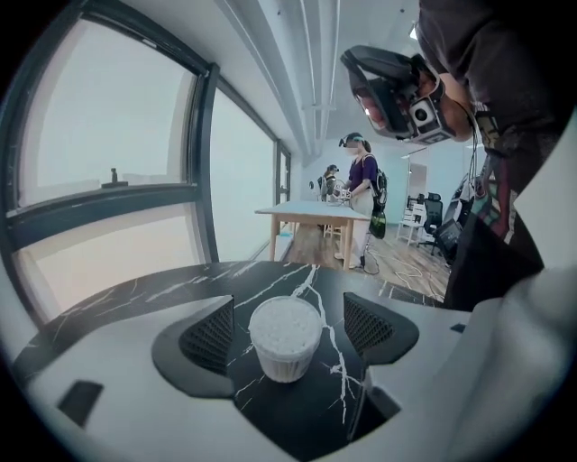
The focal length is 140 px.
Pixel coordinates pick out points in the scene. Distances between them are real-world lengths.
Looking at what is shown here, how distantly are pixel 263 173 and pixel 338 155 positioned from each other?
2.635 m

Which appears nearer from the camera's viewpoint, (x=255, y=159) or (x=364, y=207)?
(x=364, y=207)

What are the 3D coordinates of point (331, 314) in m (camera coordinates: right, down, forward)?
(0.061, 0.124, 0.177)

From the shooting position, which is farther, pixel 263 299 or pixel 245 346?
pixel 263 299

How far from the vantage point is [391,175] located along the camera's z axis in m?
3.227

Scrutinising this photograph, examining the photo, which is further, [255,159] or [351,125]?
[351,125]

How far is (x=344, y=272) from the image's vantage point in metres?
0.276

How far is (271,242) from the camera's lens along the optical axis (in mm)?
1044

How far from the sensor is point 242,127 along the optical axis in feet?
3.625

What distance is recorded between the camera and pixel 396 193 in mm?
3306

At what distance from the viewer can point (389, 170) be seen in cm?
321.2

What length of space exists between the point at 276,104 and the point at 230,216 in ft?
3.785

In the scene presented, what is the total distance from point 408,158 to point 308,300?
494.7cm

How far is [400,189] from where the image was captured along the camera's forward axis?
10.671 feet

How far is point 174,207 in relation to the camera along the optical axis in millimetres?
590

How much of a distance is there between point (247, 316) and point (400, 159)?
4899mm

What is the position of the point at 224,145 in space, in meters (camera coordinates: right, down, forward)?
(-0.522, -0.672, 0.925)

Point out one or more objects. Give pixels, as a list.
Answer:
- container (284, 338)
